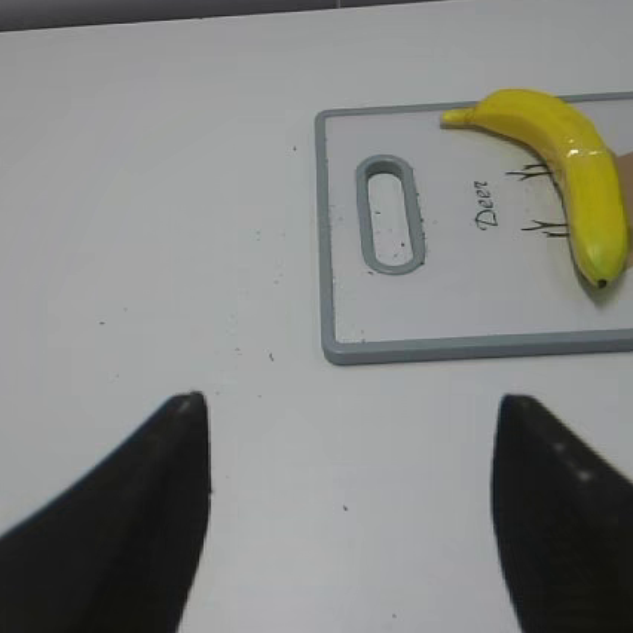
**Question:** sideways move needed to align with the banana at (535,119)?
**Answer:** 5.1 inches to the right

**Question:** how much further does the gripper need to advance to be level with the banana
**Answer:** approximately 15.5 inches

